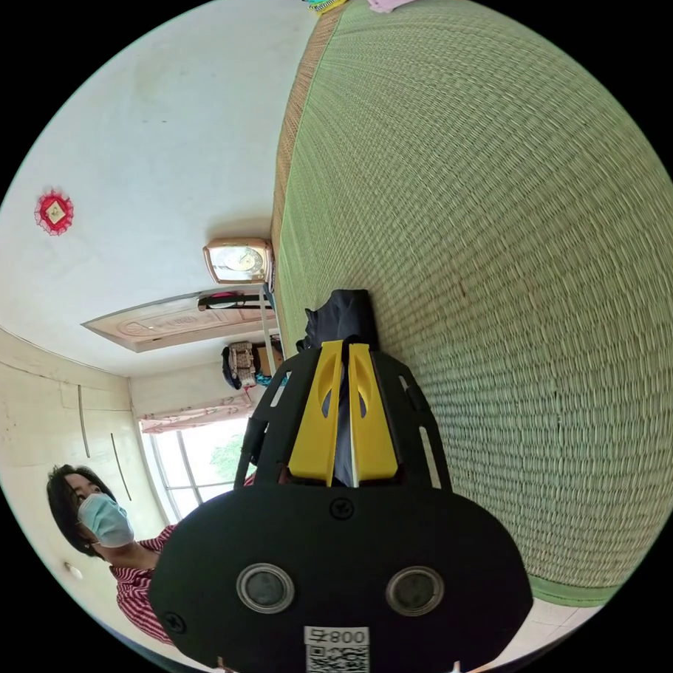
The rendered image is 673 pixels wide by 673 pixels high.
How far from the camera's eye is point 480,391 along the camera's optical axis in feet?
0.36

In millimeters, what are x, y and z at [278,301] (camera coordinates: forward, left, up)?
(1247, 358, 214)

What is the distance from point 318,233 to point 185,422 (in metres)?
3.87

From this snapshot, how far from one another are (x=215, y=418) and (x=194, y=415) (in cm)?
38.5

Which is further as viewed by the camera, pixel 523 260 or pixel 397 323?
pixel 397 323

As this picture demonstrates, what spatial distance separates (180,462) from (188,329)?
9.119 ft

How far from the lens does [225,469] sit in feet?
9.76

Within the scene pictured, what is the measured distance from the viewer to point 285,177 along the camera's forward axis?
59.0 centimetres

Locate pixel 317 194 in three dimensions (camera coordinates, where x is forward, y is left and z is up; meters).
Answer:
(0.350, 0.039, 0.273)

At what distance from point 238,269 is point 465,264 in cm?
143.3

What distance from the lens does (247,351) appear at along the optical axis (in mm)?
2637

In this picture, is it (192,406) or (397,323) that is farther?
(192,406)

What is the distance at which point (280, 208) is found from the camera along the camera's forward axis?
2.436 ft

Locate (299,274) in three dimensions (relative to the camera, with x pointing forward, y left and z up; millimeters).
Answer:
(589, 108, 180)

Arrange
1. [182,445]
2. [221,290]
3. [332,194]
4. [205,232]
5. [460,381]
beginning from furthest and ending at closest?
[182,445], [221,290], [205,232], [332,194], [460,381]

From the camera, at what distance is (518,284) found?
82 mm

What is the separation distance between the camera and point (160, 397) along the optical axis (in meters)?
2.79

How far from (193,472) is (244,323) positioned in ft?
10.10

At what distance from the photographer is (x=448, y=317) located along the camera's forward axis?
0.13 metres

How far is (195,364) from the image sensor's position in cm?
306.4

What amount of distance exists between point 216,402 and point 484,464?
12.239 feet

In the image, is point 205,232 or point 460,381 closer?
point 460,381

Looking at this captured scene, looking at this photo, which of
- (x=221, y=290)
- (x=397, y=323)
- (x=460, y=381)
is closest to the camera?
(x=460, y=381)
